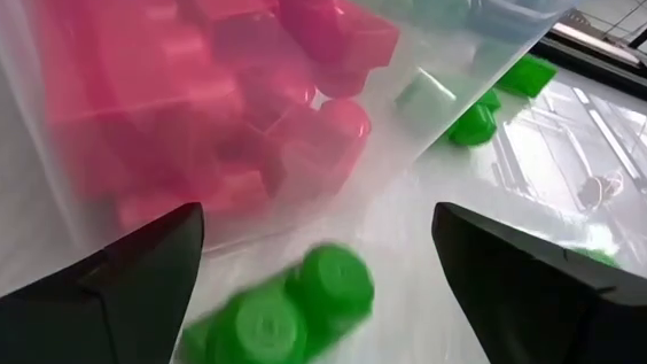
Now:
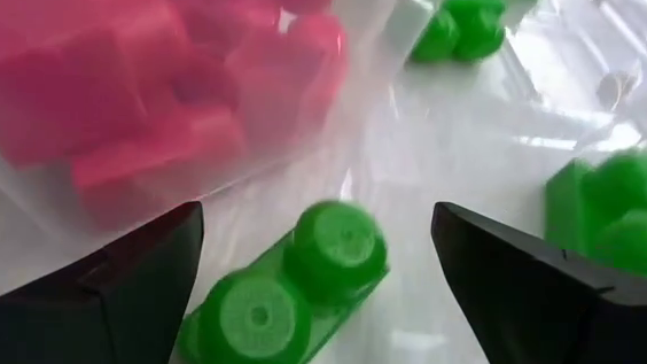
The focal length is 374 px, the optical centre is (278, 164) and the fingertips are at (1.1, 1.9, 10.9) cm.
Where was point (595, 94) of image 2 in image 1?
[578, 194]
